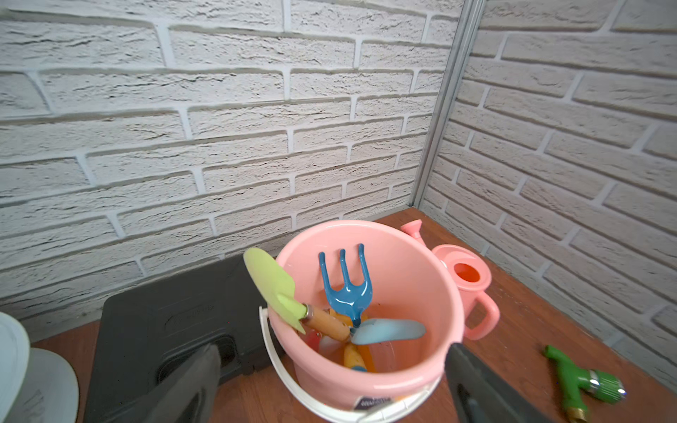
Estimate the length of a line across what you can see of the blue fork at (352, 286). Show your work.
Actual size ≈ 7.2 cm
Endpoints: (325, 292), (371, 282)
Size in pixels = √((371 - 325)² + (292 - 282)²) = 47 px
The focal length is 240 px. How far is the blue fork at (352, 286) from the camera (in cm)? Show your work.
Distance = focal length × actual size / size in pixels = 240 × 7.2 / 47 = 36.8 cm
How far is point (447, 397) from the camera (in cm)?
34.8
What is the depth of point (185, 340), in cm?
32.4
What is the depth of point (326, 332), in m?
0.301
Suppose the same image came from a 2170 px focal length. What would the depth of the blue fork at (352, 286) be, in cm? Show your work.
Distance = focal length × actual size / size in pixels = 2170 × 7.2 / 47 = 332.4 cm
